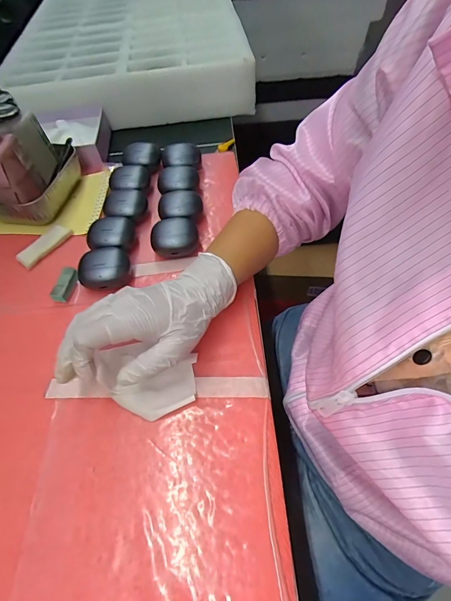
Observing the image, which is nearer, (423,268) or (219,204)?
(423,268)

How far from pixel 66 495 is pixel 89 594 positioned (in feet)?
0.225

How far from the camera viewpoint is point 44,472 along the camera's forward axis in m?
0.281

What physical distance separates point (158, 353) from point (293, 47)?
125.3 cm

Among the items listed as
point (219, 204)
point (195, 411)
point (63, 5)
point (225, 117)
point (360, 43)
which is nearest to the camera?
point (195, 411)

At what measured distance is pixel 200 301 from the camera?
0.295 m

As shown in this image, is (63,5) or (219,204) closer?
(219,204)

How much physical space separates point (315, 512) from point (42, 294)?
0.401 meters

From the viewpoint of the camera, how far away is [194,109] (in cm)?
58.4

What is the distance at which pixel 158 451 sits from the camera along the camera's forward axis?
0.929ft

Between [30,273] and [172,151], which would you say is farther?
[172,151]

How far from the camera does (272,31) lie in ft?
3.387

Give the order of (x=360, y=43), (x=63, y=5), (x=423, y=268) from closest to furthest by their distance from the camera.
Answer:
(x=423, y=268) < (x=63, y=5) < (x=360, y=43)

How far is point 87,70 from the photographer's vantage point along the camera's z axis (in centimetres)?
54.4

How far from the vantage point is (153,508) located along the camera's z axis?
0.262m

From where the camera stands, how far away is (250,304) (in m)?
0.362

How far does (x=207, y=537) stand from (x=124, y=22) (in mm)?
831

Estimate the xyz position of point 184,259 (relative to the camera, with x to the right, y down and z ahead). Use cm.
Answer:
(-5.0, -4.9, 39.9)

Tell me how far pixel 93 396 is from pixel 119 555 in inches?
5.03

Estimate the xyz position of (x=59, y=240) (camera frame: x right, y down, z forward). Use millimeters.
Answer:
(-212, -77, 424)

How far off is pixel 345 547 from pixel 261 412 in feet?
0.669

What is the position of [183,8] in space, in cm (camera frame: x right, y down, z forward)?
(-8.2, -57.3, 65.4)

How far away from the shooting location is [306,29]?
107.0cm
